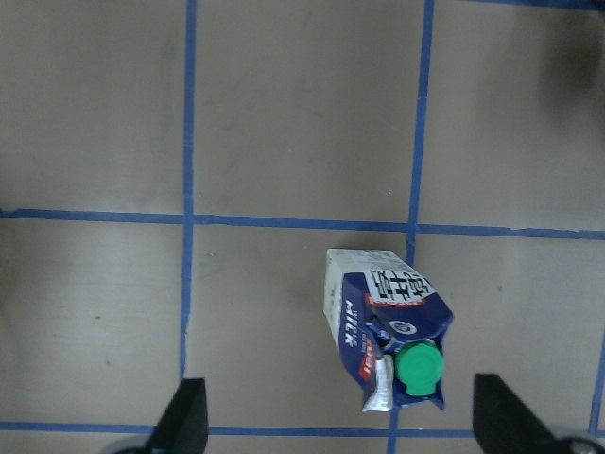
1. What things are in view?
A carton, a surface with grid lines, gripper tips
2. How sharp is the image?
It is somewhat soft and grainy, though the main shapes are still clear.
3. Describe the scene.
A carton with a green cap, coloured white and dark blue with some red, is on a light brownish-grey surface. Blue lines divide the surface into a grid. Dark, blurry gripper tips show at the bottom edge.
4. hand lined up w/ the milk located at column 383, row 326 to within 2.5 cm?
no
